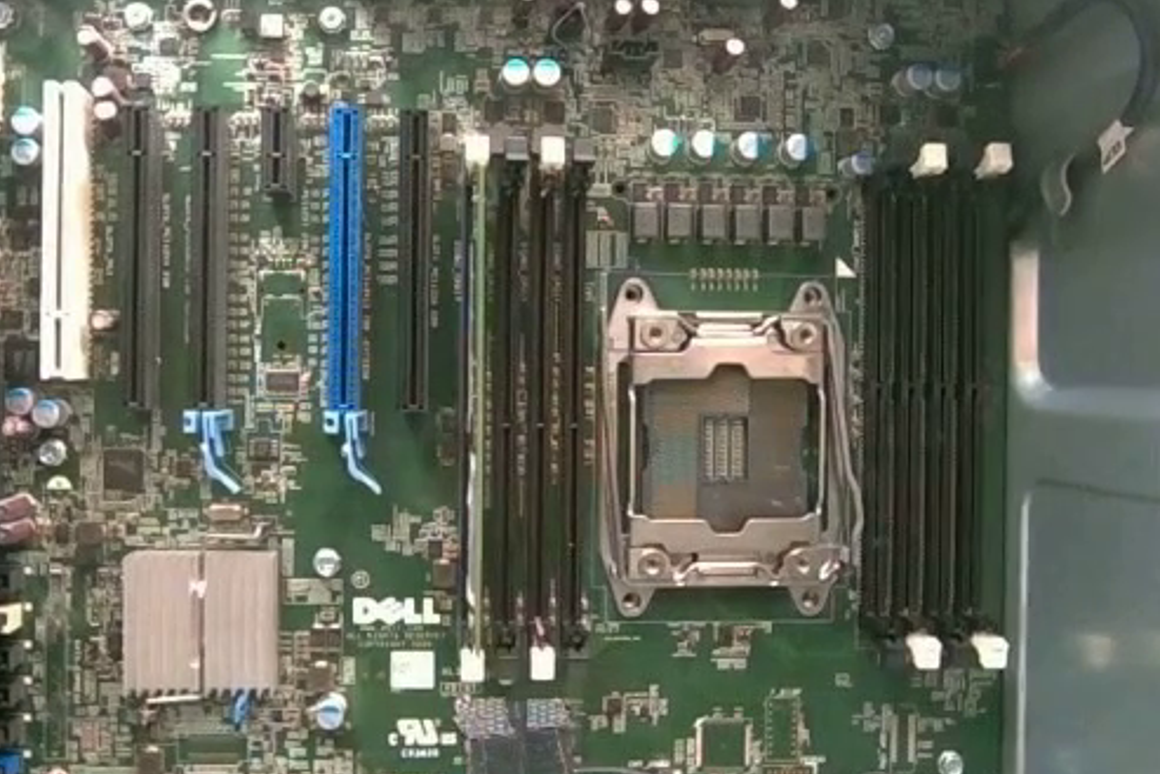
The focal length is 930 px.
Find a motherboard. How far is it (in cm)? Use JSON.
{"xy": [462, 335], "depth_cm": 28.5}
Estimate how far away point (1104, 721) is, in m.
0.251
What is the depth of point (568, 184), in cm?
28.0
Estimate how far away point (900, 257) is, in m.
0.288
